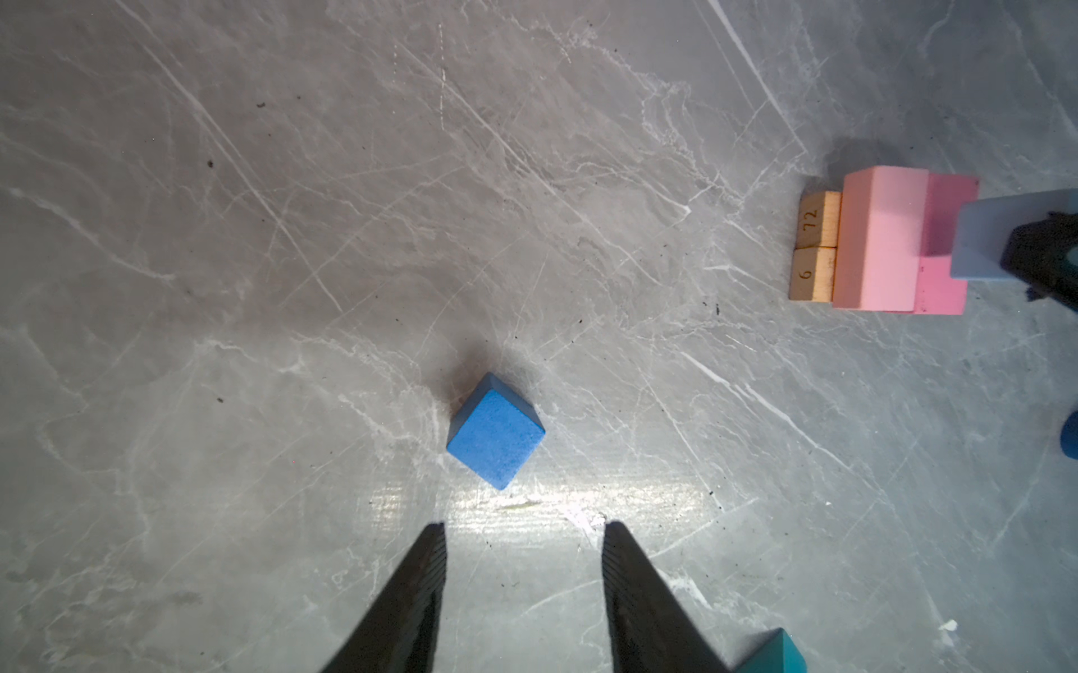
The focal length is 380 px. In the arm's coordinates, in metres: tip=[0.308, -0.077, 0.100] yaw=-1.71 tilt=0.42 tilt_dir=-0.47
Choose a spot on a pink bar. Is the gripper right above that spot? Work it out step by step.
Pink bar: at (885, 192)
Going straight down, the gripper lands at: (500, 453)
Error right in the picture: about 0.174 m
Error up in the picture: about 0.102 m
Picture right, in the arm's axes = (cos(yaw), sin(yaw)) = (cos(-1.71), sin(-1.71)) = (-0.139, -0.990)
Picture up, in the arm's axes = (-sin(yaw), cos(yaw)) = (0.990, -0.139)
Move = error right * picture right + error up * picture up = 0.174 * (-0.139, -0.990) + 0.102 * (0.990, -0.139) = (0.077, -0.186) m
New position = tip + move = (0.308, -0.077) + (0.077, -0.186) = (0.385, -0.263) m
Distance to move = sqrt(0.077^2 + (-0.186)^2) = 0.201 m
Lined up (within 0.02 m)? 0.201 >= 0.02, so no
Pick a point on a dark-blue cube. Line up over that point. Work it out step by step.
Dark-blue cube: at (496, 428)
Going straight down, the gripper lands at: (500, 453)
Error right in the picture: about -0.001 m
Error up in the picture: about 0.010 m
Picture right, in the arm's axes = (cos(yaw), sin(yaw)) = (cos(-1.71), sin(-1.71)) = (-0.139, -0.990)
Picture up, in the arm's axes = (-sin(yaw), cos(yaw)) = (0.990, -0.139)
Move = error right * picture right + error up * picture up = -0.001 * (-0.139, -0.990) + 0.010 * (0.990, -0.139) = (0.010, 0.000) m
New position = tip + move = (0.308, -0.077) + (0.010, 0.000) = (0.318, -0.077) m
Distance to move = sqrt(0.010^2 + 0.000^2) = 0.010 m
Lined up to begin with (within 0.02 m)? 0.010 < 0.02, so yes
